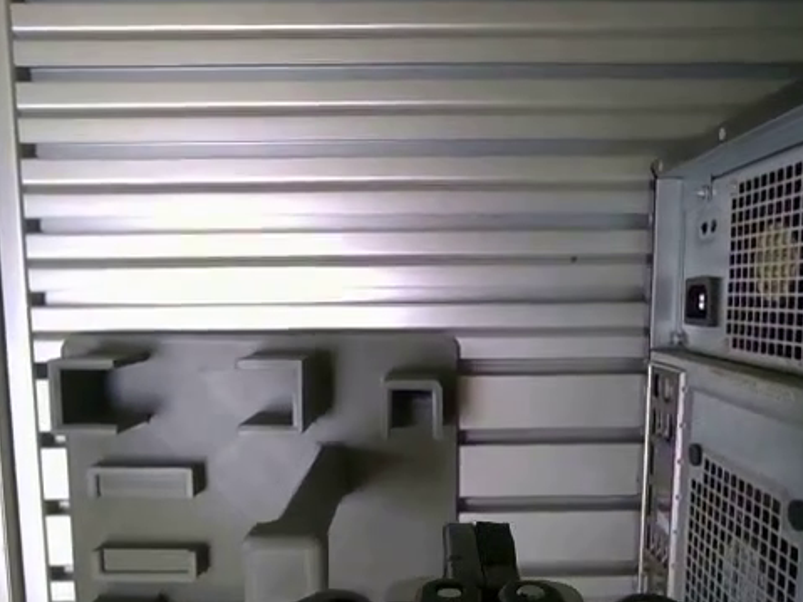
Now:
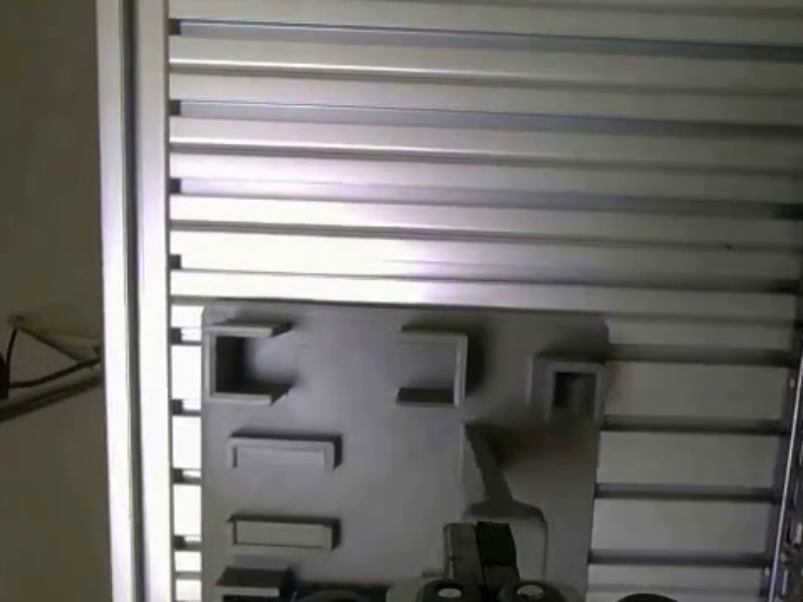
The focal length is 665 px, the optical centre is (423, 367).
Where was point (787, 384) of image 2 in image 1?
[641, 391]
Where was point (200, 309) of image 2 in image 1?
[60, 343]
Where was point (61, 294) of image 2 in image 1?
hidden
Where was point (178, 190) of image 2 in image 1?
[35, 230]
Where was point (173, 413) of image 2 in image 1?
[42, 445]
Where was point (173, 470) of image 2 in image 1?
[45, 501]
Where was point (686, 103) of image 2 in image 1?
[519, 122]
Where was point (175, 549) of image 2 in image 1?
[51, 579]
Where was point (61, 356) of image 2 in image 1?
hidden
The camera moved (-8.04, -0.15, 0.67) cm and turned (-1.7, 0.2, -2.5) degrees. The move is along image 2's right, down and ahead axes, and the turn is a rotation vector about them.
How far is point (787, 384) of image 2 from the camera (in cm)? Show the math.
In image 1: (641, 391)
Lens distortion: small
Without the rotation = (641, 391) rotated by (1.7, -0.2, 2.5) degrees = (637, 381)
Disparity in x = 637 - 787 = -150 px
Pixels from centre = 637 - 423 = 214 px
Depth = (focal length * move right - pixels from centre * move ahead) / disparity = (665 * (-8.04) - 214 * 0.67) / (-150) = (-5346.6 - 143.38) / (-150) = -5489.98 / (-150) = 36.6 cm
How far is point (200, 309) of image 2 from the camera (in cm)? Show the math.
In image 1: (60, 343)
Lens distortion: small
Without the rotation = (60, 343) rotated by (1.7, -0.2, 2.5) degrees = (58, 307)
Disparity in x = 58 - 200 = -142 px
Pixels from centre = 58 - 423 = -365 px
Depth = (focal length * move right - pixels from centre * move ahead) / disparity = (665 * (-8.04) - (-365) * 0.67) / (-142) = (-5346.6 - (-244.55)) / (-142) = -5102.05 / (-142) = 35.9 cm
